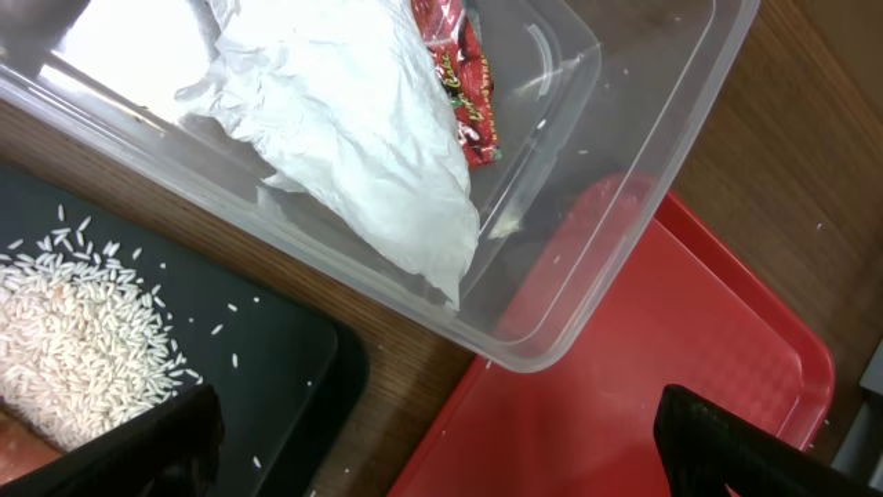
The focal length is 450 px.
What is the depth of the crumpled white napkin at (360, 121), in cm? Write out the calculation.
Real size ≈ 8.3 cm
Edge pixels: (311, 195), (418, 35)
Size in the image = √((418 - 311)² + (195 - 35)²) = 192 px
Depth = focal length × real size / size in the image = 450 × 8.3 / 192 = 19.5 cm
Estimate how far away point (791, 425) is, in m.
0.361
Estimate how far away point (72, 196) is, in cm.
19.4
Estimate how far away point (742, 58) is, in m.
0.313
